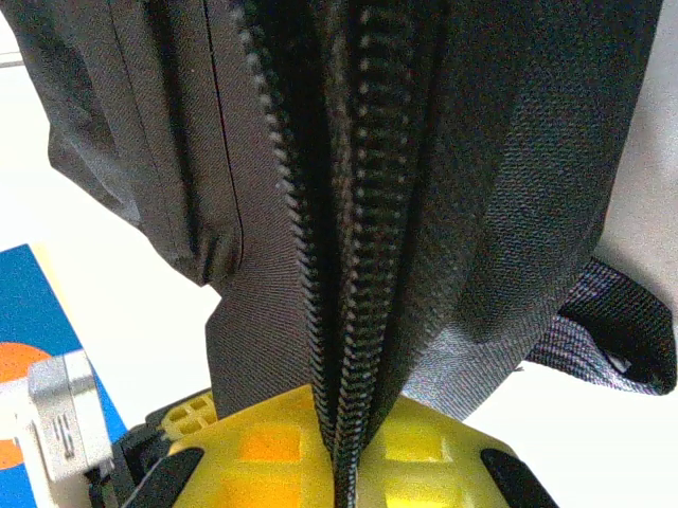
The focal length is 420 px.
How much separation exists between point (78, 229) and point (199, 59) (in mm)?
522

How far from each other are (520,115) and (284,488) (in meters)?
0.09

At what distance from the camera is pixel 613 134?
0.10 meters

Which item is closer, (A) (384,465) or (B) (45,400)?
(A) (384,465)

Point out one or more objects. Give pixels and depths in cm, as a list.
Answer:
- meshed teeth (344, 466): 6.8 cm

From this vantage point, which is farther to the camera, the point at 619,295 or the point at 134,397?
the point at 134,397

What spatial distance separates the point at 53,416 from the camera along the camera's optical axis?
0.17 metres

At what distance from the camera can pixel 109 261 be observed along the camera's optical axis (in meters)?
0.62

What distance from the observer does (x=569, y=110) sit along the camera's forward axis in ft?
0.32

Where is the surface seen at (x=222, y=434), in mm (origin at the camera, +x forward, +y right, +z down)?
(67, -18, 30)

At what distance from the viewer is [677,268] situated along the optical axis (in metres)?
0.11

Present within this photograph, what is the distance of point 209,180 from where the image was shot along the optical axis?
232 mm

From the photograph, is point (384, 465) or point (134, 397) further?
point (134, 397)

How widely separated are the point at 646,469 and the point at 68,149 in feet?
1.17

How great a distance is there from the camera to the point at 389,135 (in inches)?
1.96

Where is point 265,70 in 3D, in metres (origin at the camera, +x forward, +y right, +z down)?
(0.047, -0.008, -0.021)

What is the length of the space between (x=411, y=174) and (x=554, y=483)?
182 mm

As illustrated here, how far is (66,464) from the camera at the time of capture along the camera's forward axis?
6.81 inches
